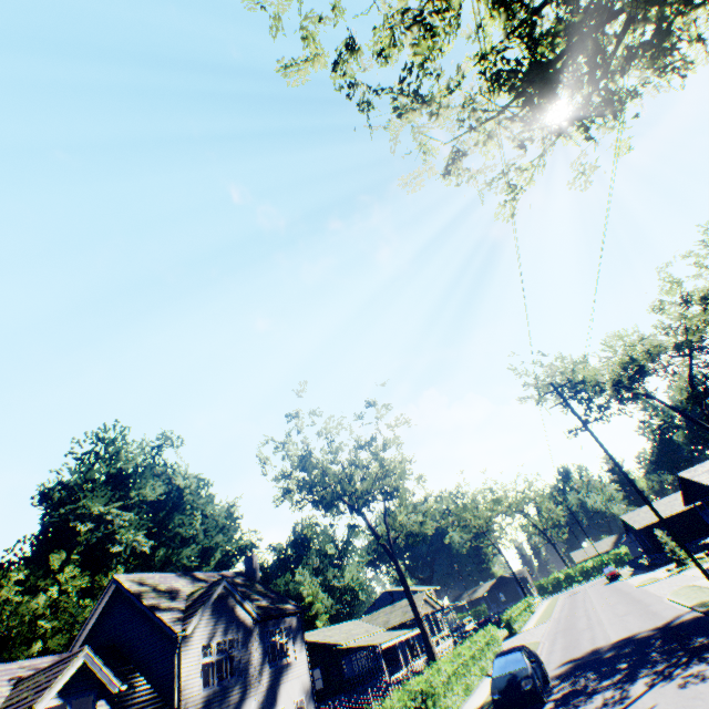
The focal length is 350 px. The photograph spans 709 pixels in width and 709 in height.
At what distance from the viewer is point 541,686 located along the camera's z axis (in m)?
14.1

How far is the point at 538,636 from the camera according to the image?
95.6 ft

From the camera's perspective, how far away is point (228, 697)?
18328mm

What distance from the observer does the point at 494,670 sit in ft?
49.8

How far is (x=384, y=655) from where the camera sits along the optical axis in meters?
40.6

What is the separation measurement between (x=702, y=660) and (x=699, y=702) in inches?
150

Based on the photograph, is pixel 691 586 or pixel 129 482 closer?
pixel 691 586

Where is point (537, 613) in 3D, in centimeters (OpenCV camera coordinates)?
(2444, 3448, 4725)

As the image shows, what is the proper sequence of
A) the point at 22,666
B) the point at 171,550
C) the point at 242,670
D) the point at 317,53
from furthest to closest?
the point at 171,550 > the point at 242,670 > the point at 22,666 > the point at 317,53

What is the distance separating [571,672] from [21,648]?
40.0 metres

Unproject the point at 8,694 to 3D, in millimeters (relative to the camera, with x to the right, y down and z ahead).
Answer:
(-14114, 13843, 14453)

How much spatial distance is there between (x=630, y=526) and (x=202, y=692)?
6244cm

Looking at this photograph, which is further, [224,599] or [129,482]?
[129,482]

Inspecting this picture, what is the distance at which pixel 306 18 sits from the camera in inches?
385

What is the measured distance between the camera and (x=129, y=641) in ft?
63.3

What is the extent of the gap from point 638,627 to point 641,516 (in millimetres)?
41380

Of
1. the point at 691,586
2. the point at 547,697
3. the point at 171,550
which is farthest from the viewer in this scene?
the point at 171,550

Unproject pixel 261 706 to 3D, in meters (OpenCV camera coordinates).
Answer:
(-5.11, 19.44, 19.59)

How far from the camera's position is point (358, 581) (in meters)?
71.0

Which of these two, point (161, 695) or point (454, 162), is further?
point (161, 695)

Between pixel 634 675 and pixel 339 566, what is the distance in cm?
7614

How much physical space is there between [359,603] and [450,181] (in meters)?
86.1

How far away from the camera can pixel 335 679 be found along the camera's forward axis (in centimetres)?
3312
